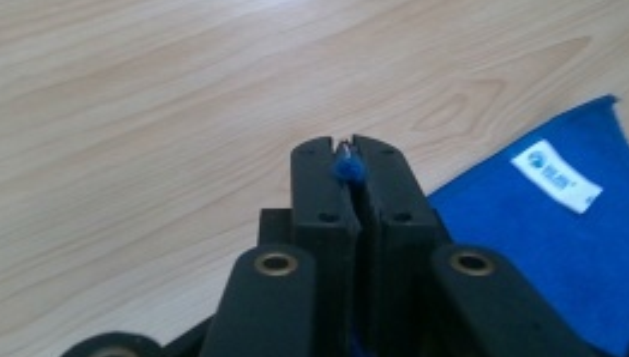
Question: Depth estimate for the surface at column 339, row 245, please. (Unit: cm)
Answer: 7.9 centimetres

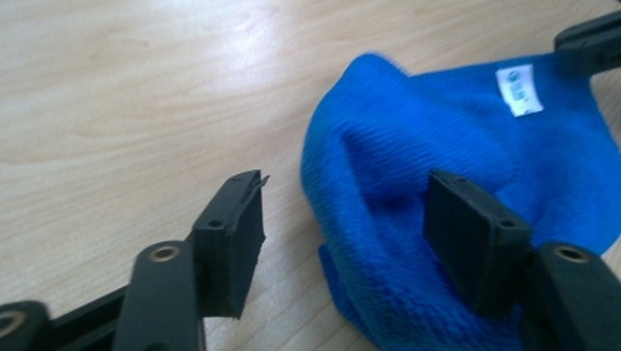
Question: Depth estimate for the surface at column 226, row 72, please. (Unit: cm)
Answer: 19.1 centimetres

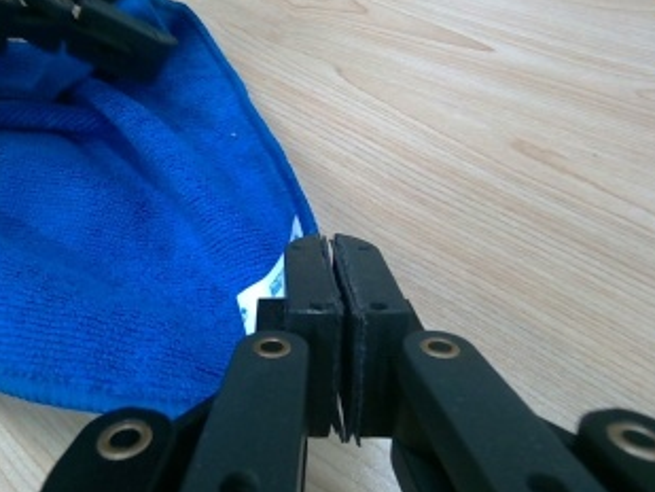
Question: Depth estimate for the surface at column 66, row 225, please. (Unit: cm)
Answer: 16.3 centimetres

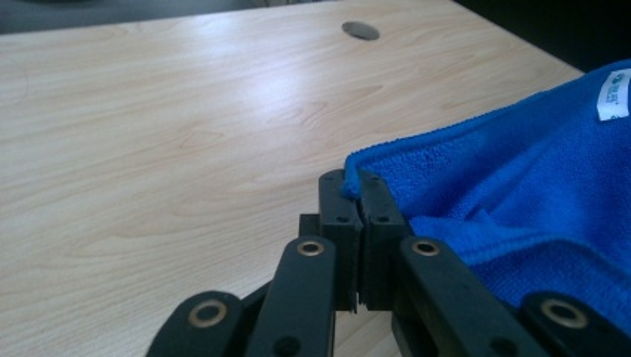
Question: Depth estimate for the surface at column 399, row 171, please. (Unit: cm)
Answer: 13.9 centimetres

